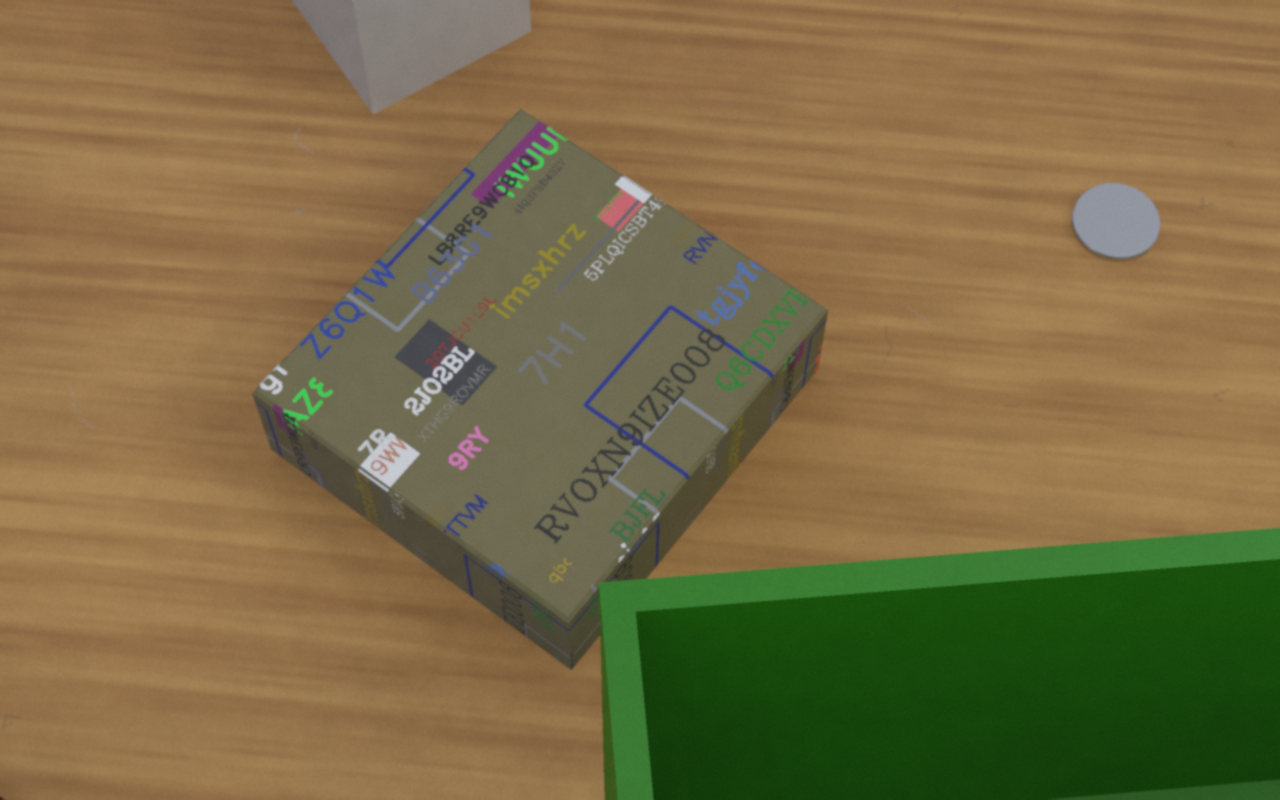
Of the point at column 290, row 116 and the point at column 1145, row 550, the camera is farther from the point at column 290, row 116.
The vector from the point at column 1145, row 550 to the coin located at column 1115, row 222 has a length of 6.9 inches.
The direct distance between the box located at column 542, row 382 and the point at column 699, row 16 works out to 4.5 inches.
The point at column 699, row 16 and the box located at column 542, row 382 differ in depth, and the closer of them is the box located at column 542, row 382.
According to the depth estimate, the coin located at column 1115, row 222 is 18.7 inches from the camera.
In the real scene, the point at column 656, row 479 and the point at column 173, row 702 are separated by 4.1 inches, point to point.
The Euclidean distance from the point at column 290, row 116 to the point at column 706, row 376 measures 4.8 inches.
